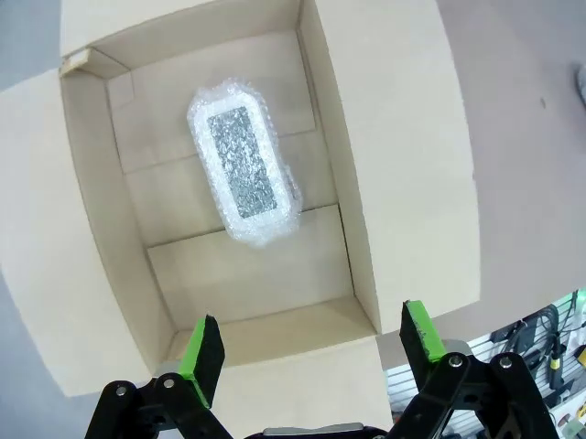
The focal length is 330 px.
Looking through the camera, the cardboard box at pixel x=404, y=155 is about 28.1 cm away.
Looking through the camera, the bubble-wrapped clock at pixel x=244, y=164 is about 32.5 cm away.
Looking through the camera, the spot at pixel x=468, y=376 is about 8.8 cm away.
